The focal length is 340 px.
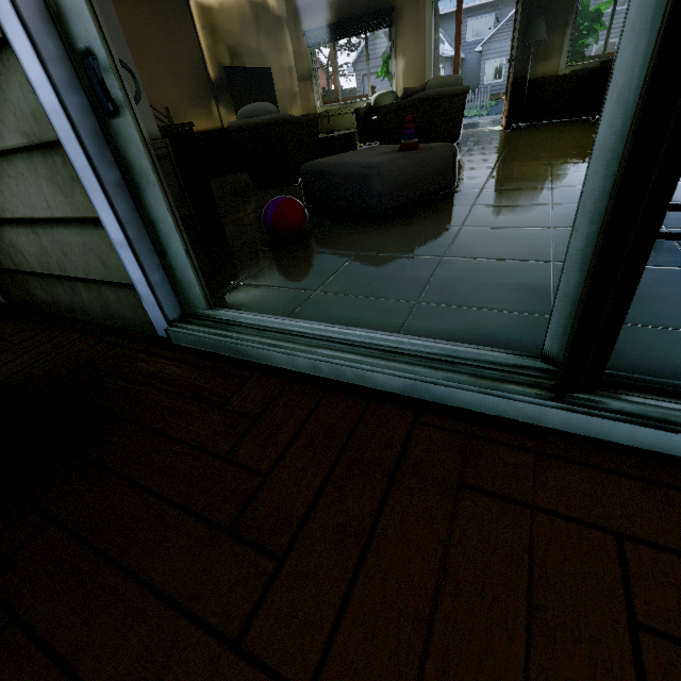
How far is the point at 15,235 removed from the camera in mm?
1586

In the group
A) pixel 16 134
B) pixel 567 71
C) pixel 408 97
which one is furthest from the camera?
pixel 567 71

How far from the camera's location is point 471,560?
0.63 meters

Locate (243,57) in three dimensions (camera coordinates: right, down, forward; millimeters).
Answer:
(-1863, -5406, 6516)

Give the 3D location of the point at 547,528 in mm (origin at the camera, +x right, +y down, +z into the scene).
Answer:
(399, 362, 657)

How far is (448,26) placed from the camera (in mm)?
27688

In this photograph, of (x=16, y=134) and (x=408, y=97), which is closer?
(x=16, y=134)

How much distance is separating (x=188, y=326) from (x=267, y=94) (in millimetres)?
7079

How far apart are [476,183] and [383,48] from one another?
92.9ft

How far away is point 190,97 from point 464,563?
727 cm

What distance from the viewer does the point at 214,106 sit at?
6105mm

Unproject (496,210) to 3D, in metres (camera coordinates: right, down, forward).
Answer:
(1.07, -0.90, 2.35)

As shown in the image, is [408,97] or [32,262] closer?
[32,262]

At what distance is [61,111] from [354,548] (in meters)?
1.42

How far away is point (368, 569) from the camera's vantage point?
2.09 feet

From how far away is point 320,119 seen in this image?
27.1 feet

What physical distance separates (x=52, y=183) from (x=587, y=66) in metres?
8.19

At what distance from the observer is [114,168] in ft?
3.75

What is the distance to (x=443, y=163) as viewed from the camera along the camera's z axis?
2637 mm

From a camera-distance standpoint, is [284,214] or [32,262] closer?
[32,262]

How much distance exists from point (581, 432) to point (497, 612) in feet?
1.52

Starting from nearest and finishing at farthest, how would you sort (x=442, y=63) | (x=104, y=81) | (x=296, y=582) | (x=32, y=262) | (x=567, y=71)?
1. (x=296, y=582)
2. (x=104, y=81)
3. (x=32, y=262)
4. (x=567, y=71)
5. (x=442, y=63)

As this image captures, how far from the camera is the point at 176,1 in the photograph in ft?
17.1
